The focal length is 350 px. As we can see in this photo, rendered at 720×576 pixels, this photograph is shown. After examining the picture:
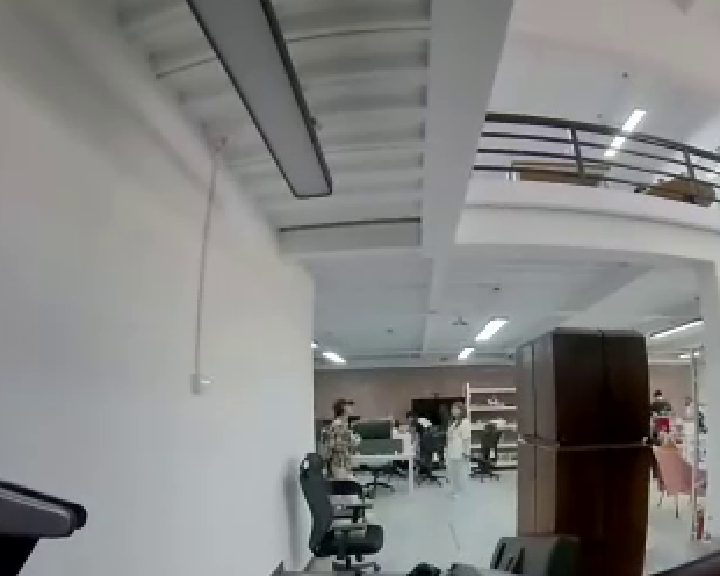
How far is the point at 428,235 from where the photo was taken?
2614 mm

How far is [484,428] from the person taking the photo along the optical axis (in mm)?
5122

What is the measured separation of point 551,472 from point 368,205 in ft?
8.02

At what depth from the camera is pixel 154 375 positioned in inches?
53.00

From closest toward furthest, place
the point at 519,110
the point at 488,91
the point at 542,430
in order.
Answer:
the point at 542,430 < the point at 488,91 < the point at 519,110

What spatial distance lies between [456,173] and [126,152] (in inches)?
60.23

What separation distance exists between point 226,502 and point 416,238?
7.398 feet

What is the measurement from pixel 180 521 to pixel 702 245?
415.9cm

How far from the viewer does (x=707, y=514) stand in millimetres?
1657

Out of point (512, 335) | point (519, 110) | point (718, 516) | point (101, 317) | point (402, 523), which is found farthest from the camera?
point (512, 335)

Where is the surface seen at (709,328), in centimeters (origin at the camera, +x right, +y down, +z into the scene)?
(301.5, 11.7, 222.5)

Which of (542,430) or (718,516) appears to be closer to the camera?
(542,430)

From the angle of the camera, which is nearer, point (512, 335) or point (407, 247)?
point (407, 247)

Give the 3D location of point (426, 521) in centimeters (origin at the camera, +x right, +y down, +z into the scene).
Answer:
(77.7, 284.7, 361.0)

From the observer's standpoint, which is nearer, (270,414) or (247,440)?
(247,440)

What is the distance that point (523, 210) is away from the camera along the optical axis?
102.27 inches

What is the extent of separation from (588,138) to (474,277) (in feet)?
6.05

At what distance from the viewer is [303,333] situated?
349.1 centimetres

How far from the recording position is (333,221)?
290.0 centimetres

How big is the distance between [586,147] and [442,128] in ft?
7.50

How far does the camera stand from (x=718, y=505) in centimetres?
159.1

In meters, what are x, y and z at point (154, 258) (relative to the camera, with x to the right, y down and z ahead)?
(-0.872, -0.160, 1.476)

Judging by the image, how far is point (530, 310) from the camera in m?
4.49
